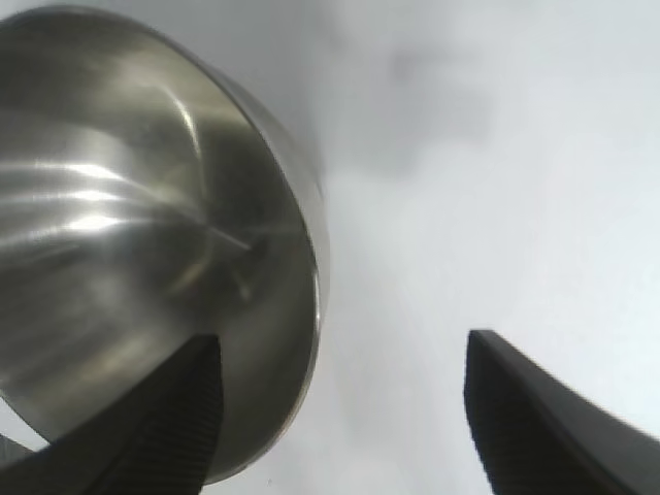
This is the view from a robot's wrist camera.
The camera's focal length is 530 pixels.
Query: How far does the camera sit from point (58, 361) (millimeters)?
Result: 283 mm
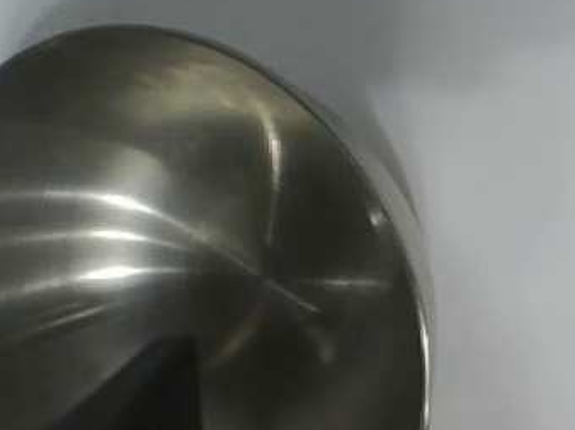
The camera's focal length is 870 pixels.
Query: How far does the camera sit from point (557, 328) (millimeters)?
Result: 321 mm
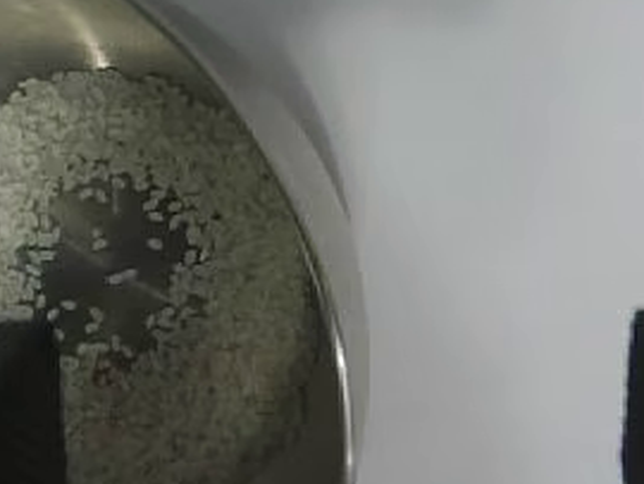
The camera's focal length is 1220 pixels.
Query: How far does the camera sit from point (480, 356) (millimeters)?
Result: 316 mm
